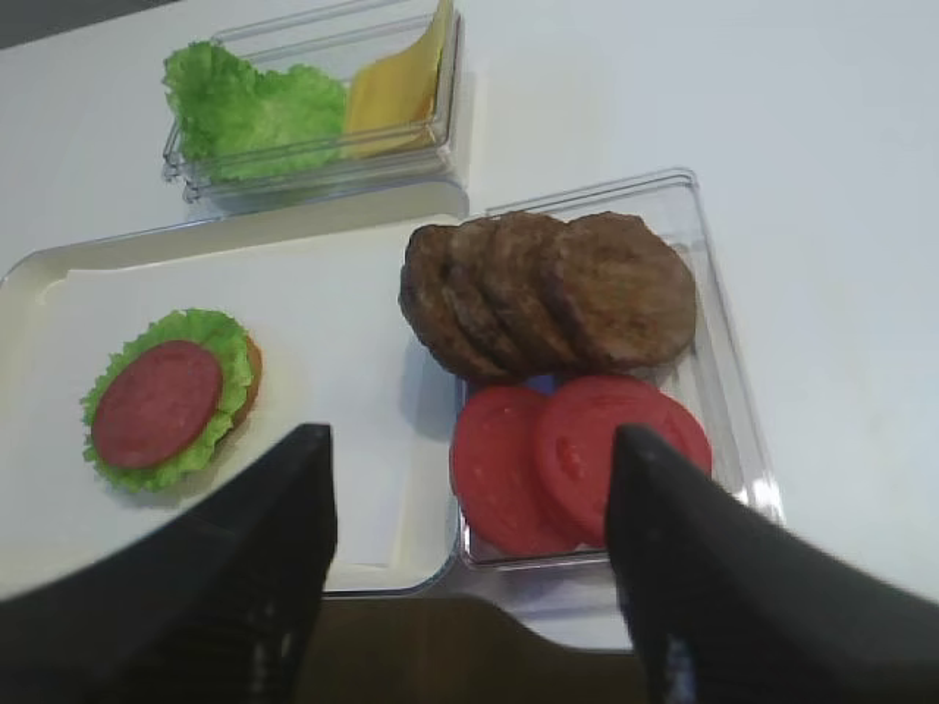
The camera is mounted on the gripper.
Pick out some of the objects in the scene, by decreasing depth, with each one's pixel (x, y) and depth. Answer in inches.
clear plastic tray: [338, 40]; 23.4 in
green lettuce leaf: [222, 104]; 20.1 in
yellow cheese slice: [398, 90]; 18.8 in
white tray: [316, 286]; 18.8 in
green lettuce leaf: [216, 332]; 17.6 in
brown burger patty: [254, 355]; 17.4 in
clear plastic tray: [709, 379]; 14.4 in
brown burger patty: [621, 295]; 14.2 in
brown burger patty: [468, 245]; 14.1 in
brown burger patty: [423, 294]; 13.5 in
brown burger patty: [511, 280]; 13.5 in
red tomato slice: [575, 428]; 13.2 in
red tomato slice: [493, 472]; 12.8 in

